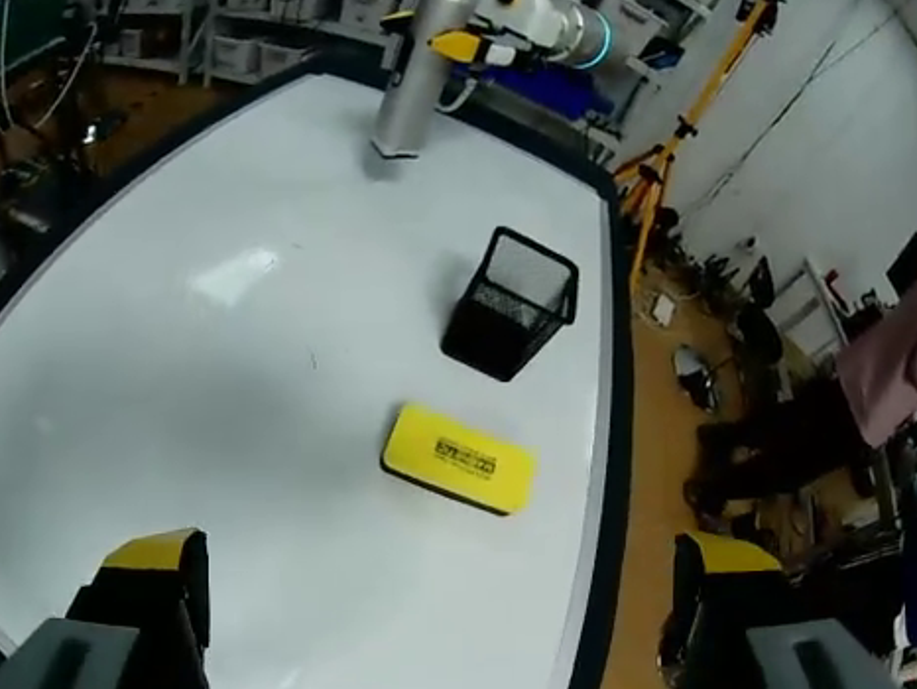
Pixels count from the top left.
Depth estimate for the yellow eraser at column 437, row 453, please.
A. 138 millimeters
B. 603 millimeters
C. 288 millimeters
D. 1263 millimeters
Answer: C. 288 millimeters
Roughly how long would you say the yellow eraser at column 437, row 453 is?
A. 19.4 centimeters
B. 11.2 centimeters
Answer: B. 11.2 centimeters
